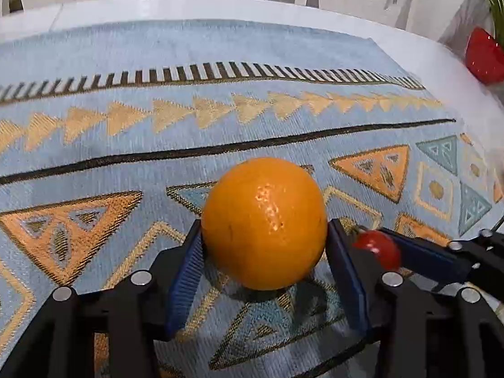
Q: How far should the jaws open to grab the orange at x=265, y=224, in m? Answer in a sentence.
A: The orange at x=265, y=224 is approximately 0.050 m in width.
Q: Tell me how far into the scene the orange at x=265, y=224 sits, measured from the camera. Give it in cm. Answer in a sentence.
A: From the lens, the orange at x=265, y=224 is about 9.3 cm away.
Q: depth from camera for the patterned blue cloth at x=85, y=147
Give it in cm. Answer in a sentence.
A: The patterned blue cloth at x=85, y=147 sits 12.8 cm from the camera.
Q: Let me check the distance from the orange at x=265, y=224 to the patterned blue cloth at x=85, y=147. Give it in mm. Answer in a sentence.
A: The patterned blue cloth at x=85, y=147 lies at a distance from the orange at x=265, y=224 of about 107 mm.
